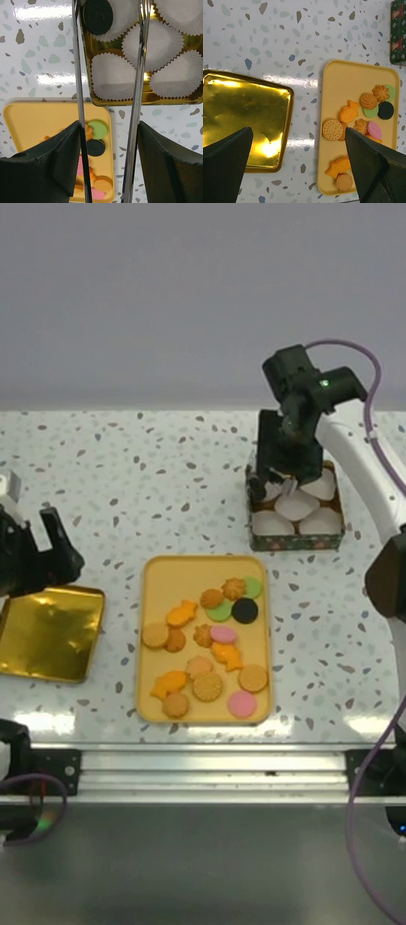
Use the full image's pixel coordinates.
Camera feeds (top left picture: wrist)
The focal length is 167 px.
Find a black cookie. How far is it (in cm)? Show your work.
Position in the image: (97, 16)
Opposite edges: (83, 17), (113, 17)
Apparent size = 113 − 83 = 30 px
True size ≈ 4.0 cm
Distance from the camera = focal length × true size / apparent size = 167 × 4.0 / 30 = 22.3 cm
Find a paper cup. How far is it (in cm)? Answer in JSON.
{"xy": [115, 19], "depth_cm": 22.3}
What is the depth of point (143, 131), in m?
0.120
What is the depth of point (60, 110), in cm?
32.8
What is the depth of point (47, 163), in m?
0.067
